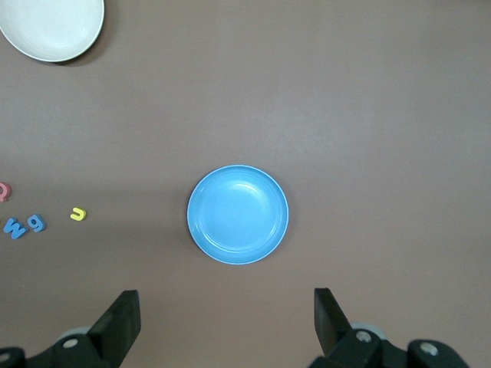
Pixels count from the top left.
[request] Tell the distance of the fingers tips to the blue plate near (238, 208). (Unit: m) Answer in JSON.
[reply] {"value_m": 0.433}
